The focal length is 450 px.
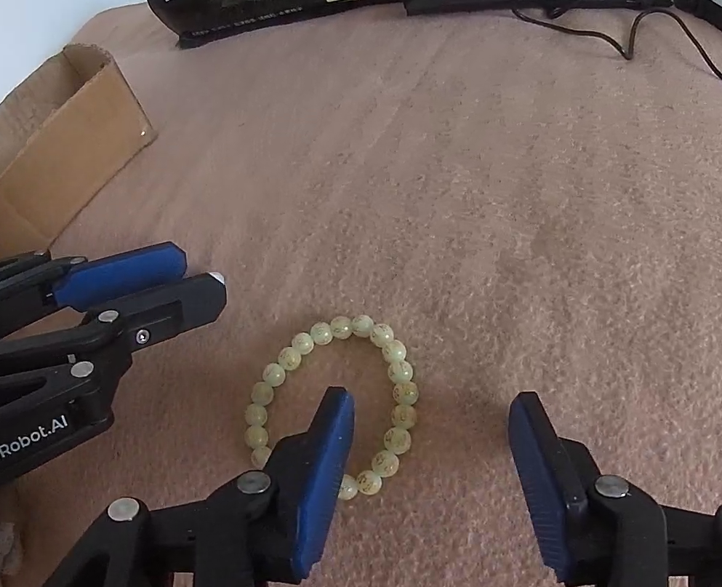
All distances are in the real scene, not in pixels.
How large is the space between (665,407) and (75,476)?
8.67 inches

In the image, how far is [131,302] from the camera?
0.137 meters

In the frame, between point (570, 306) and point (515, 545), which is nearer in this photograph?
point (515, 545)

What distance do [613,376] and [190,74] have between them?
0.337m

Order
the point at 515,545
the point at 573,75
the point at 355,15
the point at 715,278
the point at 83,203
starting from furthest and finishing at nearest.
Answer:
the point at 355,15 → the point at 83,203 → the point at 573,75 → the point at 715,278 → the point at 515,545

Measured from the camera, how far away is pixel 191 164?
0.748 ft

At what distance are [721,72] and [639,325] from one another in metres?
0.203

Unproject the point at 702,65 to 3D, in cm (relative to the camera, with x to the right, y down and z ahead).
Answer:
(20.4, -14.2, 18.8)

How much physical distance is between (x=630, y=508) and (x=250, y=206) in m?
0.184

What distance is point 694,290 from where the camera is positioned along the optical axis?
0.126 m

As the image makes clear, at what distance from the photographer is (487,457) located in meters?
0.119

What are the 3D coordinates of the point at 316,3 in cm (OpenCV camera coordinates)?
(-4.2, -22.1, 29.2)

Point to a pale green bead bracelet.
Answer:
(405, 393)

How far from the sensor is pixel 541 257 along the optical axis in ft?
0.489

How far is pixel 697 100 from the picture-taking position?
0.173 m

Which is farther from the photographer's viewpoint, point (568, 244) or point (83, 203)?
point (83, 203)

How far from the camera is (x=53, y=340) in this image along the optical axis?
0.348 feet

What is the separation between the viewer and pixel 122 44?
0.400 metres
